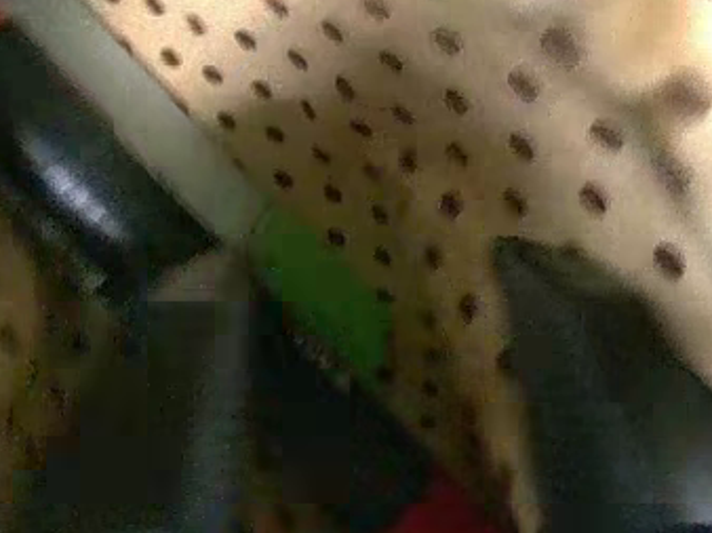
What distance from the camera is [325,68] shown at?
114 millimetres

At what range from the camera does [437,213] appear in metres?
0.117

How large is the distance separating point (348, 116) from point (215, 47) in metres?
0.022

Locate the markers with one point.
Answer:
[327,308]

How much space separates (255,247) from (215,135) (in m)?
0.021

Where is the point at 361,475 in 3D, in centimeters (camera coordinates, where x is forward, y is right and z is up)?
(11.0, 0.1, -2.7)

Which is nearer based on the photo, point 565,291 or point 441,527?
point 565,291

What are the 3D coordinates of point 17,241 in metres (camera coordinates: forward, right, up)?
(0.100, -0.041, 0.003)

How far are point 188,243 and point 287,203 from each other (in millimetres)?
24

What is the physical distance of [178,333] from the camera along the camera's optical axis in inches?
2.83

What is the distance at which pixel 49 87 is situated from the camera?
10.3 cm

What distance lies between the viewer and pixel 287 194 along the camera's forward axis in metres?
0.124

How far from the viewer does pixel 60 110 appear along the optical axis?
10.2 centimetres

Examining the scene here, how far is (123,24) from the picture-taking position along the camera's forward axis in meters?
0.117

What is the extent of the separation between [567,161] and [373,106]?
0.035 m

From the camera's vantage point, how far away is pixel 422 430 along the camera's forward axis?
11.6cm

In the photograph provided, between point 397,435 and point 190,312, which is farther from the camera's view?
point 397,435
